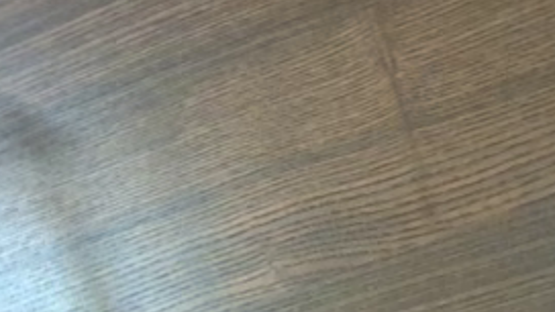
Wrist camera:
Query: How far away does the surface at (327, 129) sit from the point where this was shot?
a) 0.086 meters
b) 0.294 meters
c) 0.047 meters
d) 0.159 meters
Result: b) 0.294 meters
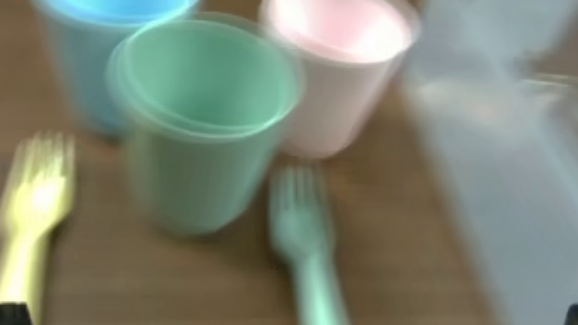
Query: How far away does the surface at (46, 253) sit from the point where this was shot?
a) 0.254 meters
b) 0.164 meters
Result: a) 0.254 meters
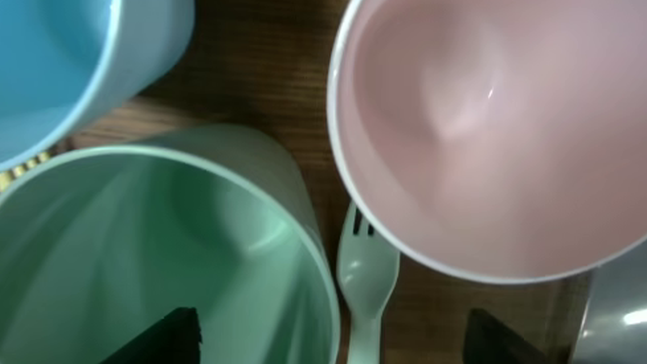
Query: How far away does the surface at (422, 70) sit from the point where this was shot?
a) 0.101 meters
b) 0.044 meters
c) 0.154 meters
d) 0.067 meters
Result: c) 0.154 meters
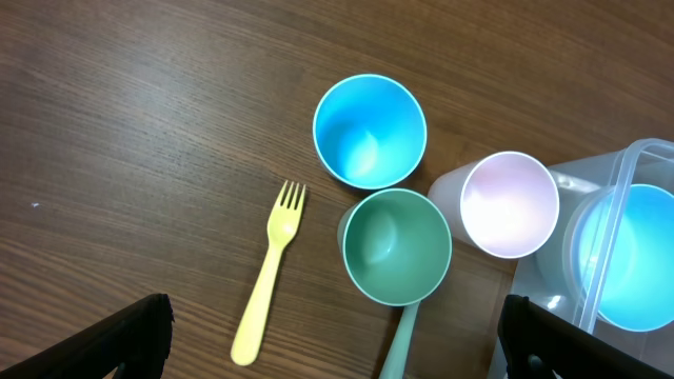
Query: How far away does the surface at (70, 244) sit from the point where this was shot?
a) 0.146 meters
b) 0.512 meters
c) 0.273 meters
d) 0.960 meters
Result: c) 0.273 meters
